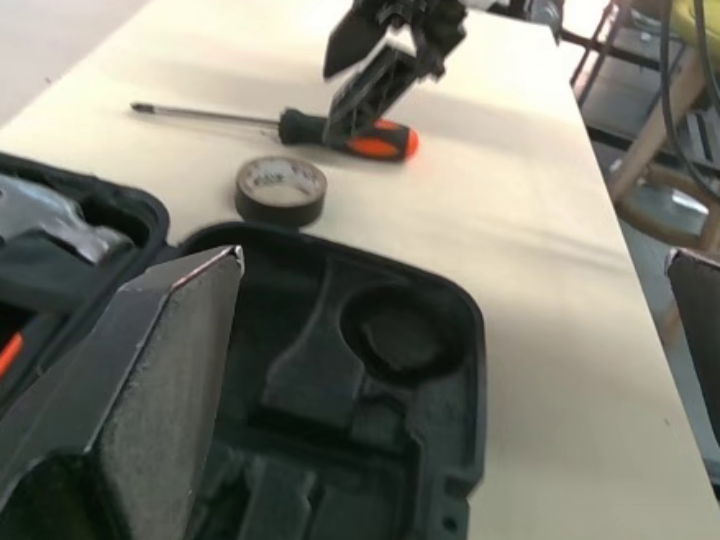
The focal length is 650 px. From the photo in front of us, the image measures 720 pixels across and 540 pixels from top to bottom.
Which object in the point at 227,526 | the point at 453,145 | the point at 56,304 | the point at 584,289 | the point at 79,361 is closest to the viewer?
the point at 79,361

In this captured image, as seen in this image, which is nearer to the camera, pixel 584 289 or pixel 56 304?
pixel 56 304

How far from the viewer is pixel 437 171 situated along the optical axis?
15.94 inches

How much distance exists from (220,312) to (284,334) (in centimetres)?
17.4

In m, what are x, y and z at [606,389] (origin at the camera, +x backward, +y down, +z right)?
(-0.293, 0.055, 0.113)

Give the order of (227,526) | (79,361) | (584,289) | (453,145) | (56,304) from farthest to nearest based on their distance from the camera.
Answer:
(453,145) → (584,289) → (56,304) → (227,526) → (79,361)

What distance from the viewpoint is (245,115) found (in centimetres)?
41.6

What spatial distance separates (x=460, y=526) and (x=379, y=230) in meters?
0.176

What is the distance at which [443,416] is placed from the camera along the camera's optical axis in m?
0.248

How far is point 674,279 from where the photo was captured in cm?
10.0

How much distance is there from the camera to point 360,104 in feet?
1.279

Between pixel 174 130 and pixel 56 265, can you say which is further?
pixel 174 130

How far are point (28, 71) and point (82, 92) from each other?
52mm

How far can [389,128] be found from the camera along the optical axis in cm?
41.1

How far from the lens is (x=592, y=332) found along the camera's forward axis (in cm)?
32.1

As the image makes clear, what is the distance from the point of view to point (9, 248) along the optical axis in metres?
0.278

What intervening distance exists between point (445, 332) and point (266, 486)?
0.350ft

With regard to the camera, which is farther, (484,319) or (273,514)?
(484,319)

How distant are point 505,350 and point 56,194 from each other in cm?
22.2

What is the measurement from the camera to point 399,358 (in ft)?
0.891

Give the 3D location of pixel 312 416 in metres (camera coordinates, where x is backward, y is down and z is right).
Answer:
(-0.242, 0.053, -0.017)

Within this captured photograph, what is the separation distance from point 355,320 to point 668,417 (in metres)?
0.148

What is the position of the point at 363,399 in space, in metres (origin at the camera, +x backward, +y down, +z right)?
(-0.253, 0.050, 0.002)
